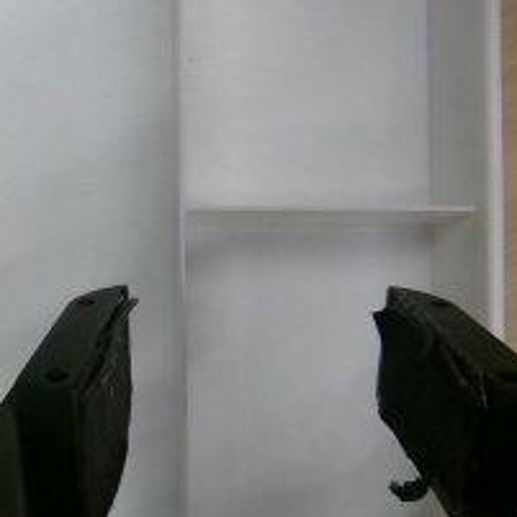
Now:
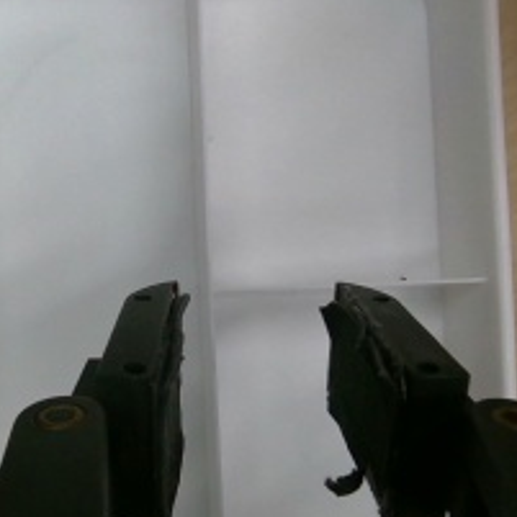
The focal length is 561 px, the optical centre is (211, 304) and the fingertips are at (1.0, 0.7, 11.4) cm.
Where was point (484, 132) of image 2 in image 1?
[480, 53]
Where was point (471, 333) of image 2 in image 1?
[460, 270]
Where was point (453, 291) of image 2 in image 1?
[442, 227]
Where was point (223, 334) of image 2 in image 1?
[197, 266]
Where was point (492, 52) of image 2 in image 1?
out of view
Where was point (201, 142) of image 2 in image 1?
[179, 63]
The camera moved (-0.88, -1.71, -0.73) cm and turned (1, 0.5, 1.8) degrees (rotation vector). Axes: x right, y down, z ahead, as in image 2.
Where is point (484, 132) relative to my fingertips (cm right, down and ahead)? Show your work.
Match in image 1: (480, 53)
Lens distortion: small
With the camera's turn undone = (480, 53) rotated by (-1, -0.5, -1.8) degrees = (464, 58)
Parallax in y = 58 - 132 = -74 px
Pixels from centre = 58 - 304 = -246 px
Depth = (focal length × move down - pixels from centre × move ahead) / parallax = (561 × (-1.71) - (-246) × (-0.73)) / (-74) = (-959.31 - 179.58) / (-74) = -1138.89 / (-74) = 15.4 cm
Right of the camera = (x - centre x) × depth / focal length = (484 - 211) × 15.4 / 561 = 7.5 cm
Down from the camera = (y - centre y) × depth / focal length = (132 - 304) × 15.4 / 561 = -4.7 cm
Offset = (right, down, depth) - fingertips = (7.5, -4.7, 15.4) - (1.0, 0.7, 11.4) = (6.5, -5.4, 4.0) cm
Would closing now pinch that exact spot? no
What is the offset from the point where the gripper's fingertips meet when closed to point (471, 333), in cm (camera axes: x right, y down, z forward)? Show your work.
Match in image 1: (460, 270)
Lens distortion: small
With the camera's turn undone = (460, 270) rotated by (-1, -0.5, -1.8) degrees = (453, 272)
Parallax in y = 272 - 333 = -61 px
Pixels from centre = 272 - 304 = -32 px
Depth = (focal length × move down - pixels from centre × move ahead) / parallax = (561 × (-1.71) - (-32) × (-0.73)) / (-61) = (-959.31 - 23.36) / (-61) = -982.67 / (-61) = 16.1 cm
Right of the camera = (x - centre x) × depth / focal length = (471 - 211) × 16.1 / 561 = 7.5 cm
Down from the camera = (y - centre y) × depth / focal length = (333 - 304) × 16.1 / 561 = 0.8 cm
Offset = (right, down, depth) - fingertips = (7.5, 0.8, 16.1) - (1.0, 0.7, 11.4) = (6.5, 0.1, 4.7) cm
Would closing now pinch that exact spot? no
